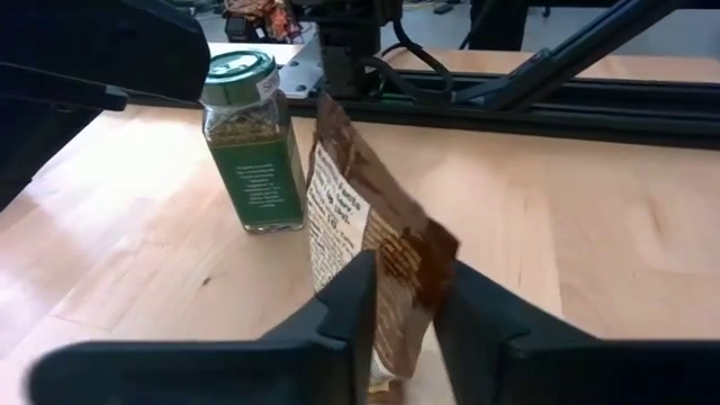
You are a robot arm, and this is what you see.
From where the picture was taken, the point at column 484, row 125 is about 30.7 cm away.
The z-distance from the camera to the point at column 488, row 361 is 6.3 cm.
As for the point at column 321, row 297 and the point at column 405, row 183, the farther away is the point at column 405, row 183.
